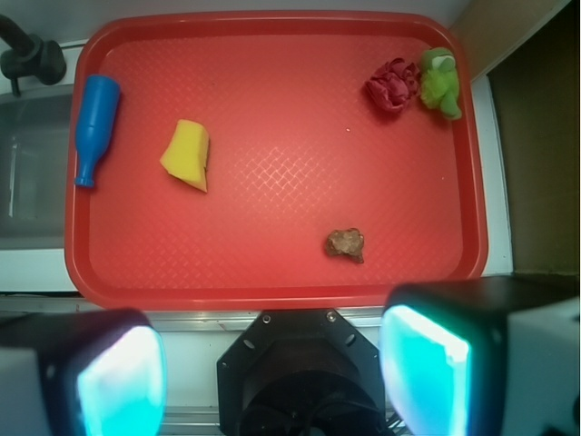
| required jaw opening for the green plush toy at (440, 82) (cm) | 3.4 |
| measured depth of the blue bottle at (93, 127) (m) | 0.272 |
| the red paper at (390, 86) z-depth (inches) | 10.8 |
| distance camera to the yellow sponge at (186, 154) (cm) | 26.8 |
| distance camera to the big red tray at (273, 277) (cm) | 28.8 |
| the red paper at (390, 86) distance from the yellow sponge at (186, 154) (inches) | 7.9 |
